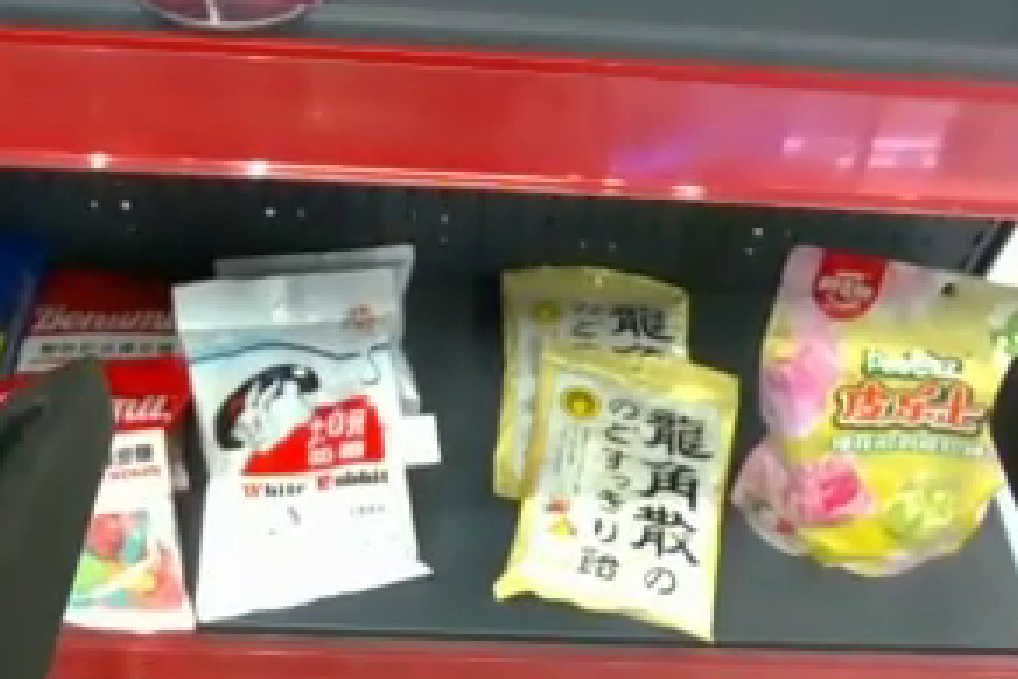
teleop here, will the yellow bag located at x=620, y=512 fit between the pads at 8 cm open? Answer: no
